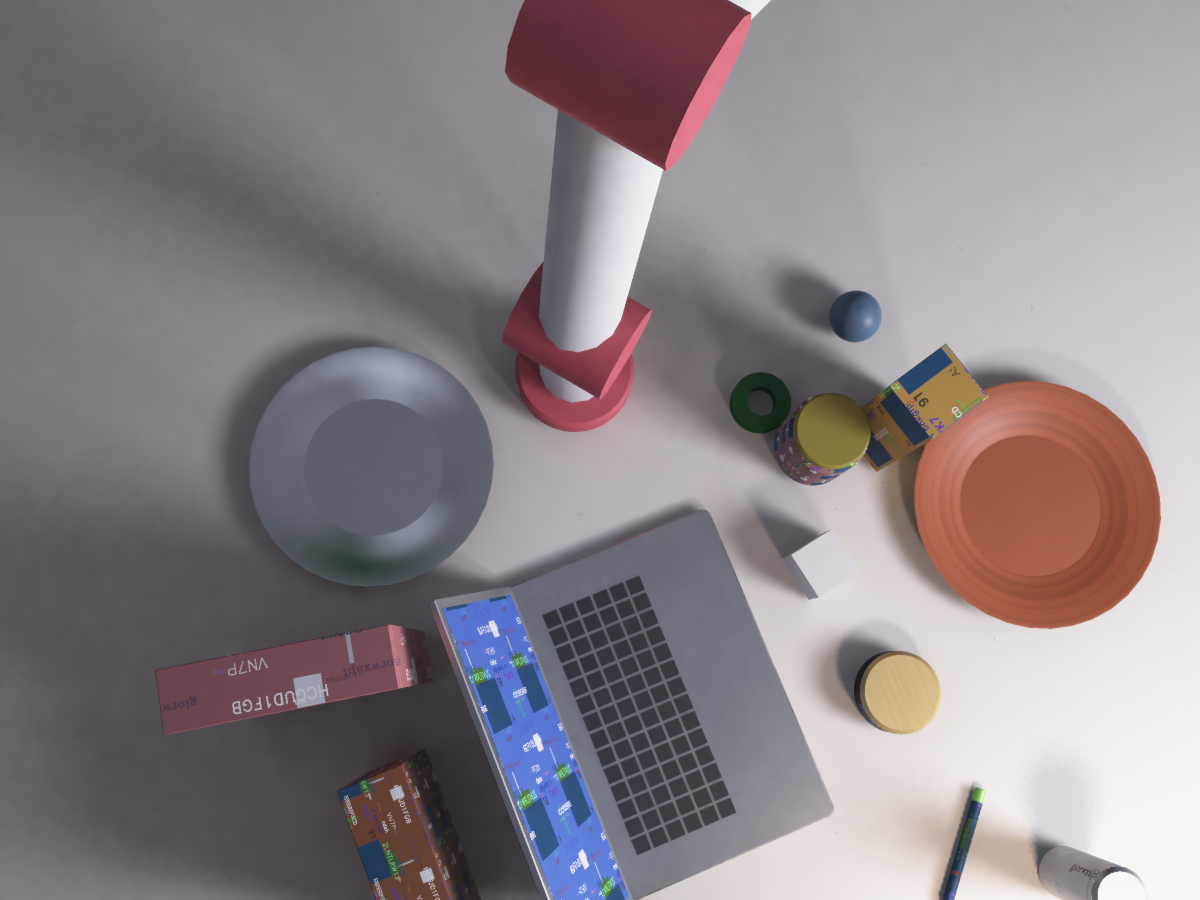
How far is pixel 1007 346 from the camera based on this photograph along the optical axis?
1354 mm

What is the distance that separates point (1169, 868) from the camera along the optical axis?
1.263 meters

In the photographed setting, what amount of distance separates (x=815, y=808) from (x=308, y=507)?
62.0 cm

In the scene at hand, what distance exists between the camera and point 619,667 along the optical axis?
1.267m

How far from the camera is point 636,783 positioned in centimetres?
124.7

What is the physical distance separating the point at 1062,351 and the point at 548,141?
0.627 metres

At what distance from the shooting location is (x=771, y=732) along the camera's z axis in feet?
4.137

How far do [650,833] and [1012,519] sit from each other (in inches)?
20.29

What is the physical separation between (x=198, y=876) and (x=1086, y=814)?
0.923 m

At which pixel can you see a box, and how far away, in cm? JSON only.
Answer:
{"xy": [919, 407], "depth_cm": 113.3}

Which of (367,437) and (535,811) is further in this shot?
(367,437)

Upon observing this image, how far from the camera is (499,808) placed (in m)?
1.250

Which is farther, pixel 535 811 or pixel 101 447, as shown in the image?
pixel 101 447

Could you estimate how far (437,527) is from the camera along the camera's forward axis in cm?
128.7

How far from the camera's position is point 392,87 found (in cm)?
138.1

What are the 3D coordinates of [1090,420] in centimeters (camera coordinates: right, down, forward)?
(53.9, -3.2, 132.5)

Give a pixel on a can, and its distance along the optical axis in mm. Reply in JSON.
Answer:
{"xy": [897, 692], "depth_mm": 1250}

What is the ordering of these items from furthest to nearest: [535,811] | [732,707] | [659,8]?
[732,707]
[535,811]
[659,8]

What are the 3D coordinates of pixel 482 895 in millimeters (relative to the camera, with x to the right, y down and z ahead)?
(-120, 456, 1235)
